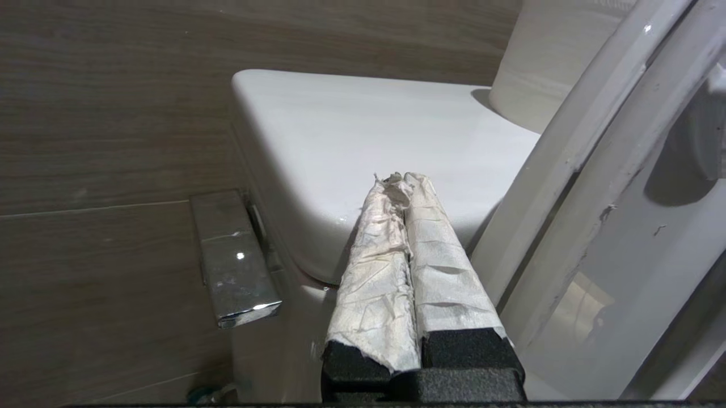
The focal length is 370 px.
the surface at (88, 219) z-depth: 383 mm.
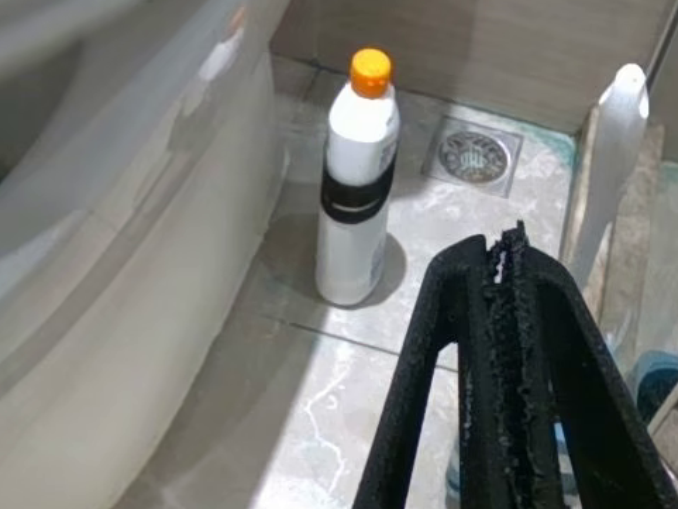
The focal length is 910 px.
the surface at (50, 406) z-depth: 604 mm.
